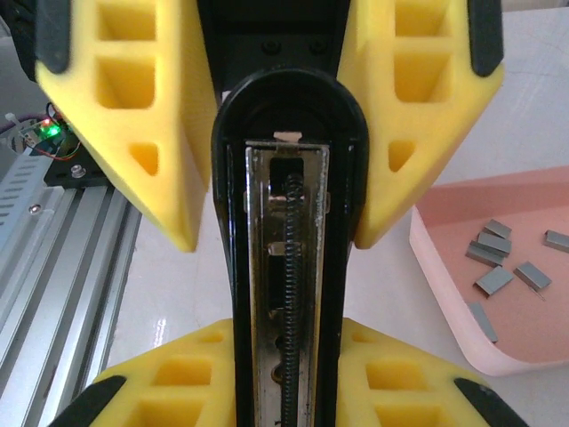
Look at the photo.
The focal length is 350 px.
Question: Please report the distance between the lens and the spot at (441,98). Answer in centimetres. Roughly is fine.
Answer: approx. 7 centimetres

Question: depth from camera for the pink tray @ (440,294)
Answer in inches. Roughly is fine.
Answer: approx. 9 inches

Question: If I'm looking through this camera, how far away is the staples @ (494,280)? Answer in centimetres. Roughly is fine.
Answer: approx. 24 centimetres

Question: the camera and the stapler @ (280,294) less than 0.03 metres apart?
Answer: no

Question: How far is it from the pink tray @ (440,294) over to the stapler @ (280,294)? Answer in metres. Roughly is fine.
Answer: approx. 0.20 metres

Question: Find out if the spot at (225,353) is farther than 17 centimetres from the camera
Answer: no

